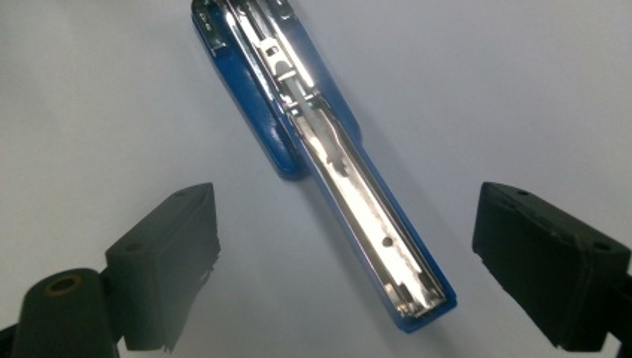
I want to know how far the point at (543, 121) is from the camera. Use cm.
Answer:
Roughly 17.7 cm.
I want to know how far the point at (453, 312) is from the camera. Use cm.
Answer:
Roughly 15.0 cm.
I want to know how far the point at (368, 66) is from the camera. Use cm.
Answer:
Roughly 19.2 cm.
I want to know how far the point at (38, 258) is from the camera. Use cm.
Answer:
Roughly 16.5 cm.
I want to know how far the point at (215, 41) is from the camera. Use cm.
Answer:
Roughly 18.2 cm.
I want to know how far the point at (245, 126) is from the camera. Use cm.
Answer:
Roughly 18.3 cm.
